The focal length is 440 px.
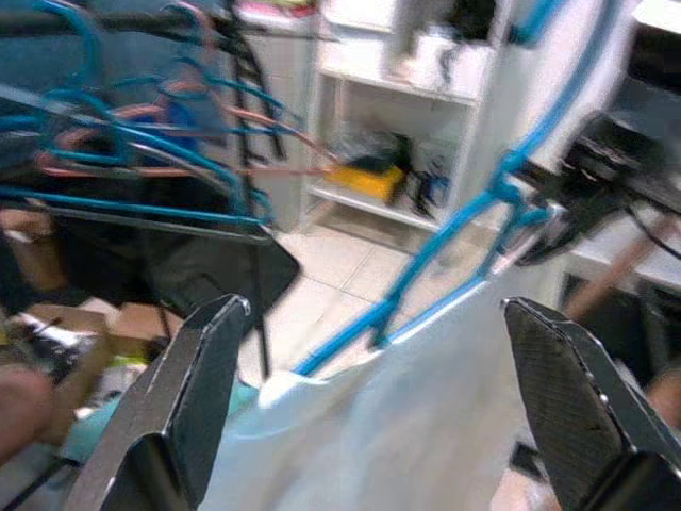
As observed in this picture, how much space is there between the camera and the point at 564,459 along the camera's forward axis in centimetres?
8.1

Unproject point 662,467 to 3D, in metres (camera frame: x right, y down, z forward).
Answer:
(0.046, 0.031, 0.063)

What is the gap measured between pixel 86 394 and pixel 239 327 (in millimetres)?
1009

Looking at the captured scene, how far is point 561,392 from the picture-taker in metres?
0.083

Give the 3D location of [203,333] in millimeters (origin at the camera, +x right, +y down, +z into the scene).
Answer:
(-28, 16, 84)

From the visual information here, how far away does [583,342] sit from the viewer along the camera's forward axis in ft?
0.273

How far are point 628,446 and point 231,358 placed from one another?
0.076 metres

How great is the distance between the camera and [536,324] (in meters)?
0.095

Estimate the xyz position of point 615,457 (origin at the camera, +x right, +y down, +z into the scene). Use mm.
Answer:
(41, 31, 66)

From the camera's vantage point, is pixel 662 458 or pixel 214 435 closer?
pixel 662 458

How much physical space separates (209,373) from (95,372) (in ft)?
3.358

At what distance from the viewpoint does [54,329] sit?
2.996 feet

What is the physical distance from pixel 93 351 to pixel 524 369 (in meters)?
1.025

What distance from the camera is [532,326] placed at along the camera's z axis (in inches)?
3.81

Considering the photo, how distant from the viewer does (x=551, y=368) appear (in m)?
0.087

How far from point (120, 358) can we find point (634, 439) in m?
1.078

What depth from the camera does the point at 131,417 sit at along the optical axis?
0.069 m

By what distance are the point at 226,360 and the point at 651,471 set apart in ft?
0.254

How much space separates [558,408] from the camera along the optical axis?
8.4cm
